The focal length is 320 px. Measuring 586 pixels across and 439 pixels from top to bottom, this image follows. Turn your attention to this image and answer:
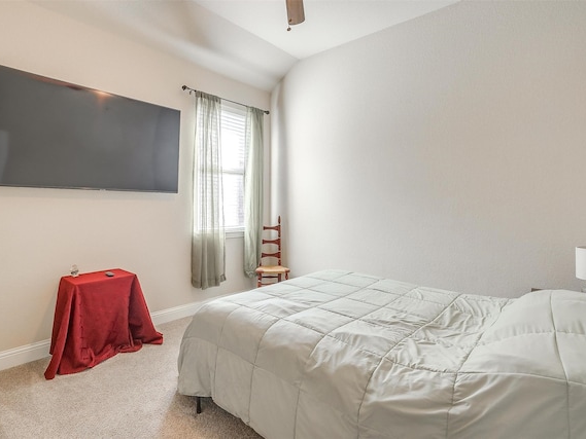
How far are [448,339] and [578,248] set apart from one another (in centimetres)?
137

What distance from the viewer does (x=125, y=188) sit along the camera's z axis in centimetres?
281

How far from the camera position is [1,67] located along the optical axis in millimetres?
2097

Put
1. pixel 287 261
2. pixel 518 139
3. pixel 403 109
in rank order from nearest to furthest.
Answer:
pixel 518 139, pixel 403 109, pixel 287 261

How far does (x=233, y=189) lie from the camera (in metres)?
3.89

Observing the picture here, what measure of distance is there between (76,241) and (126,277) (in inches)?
20.4

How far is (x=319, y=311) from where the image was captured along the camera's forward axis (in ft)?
5.57

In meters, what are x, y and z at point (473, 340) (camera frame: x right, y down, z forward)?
(0.76, 0.51, 1.37)

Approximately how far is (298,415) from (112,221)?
2.39 m

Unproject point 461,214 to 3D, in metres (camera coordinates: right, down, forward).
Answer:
(1.46, -0.05, 2.82)

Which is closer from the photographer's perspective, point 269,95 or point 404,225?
point 404,225

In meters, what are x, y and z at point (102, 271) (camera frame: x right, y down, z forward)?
(-1.64, 0.45, 2.70)

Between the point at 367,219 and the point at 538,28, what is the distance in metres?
2.02

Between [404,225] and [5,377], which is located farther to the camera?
[404,225]

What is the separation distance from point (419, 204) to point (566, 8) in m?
1.72

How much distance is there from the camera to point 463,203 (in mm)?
2811

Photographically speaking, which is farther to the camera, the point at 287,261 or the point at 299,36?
the point at 287,261

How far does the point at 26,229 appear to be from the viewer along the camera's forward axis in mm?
2333

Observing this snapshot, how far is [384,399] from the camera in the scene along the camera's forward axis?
108cm

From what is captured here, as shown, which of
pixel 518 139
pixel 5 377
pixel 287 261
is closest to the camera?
pixel 5 377

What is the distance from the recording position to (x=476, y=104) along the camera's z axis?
2.73 m

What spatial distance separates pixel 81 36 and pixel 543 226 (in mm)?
3951

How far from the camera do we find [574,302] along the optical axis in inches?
55.5
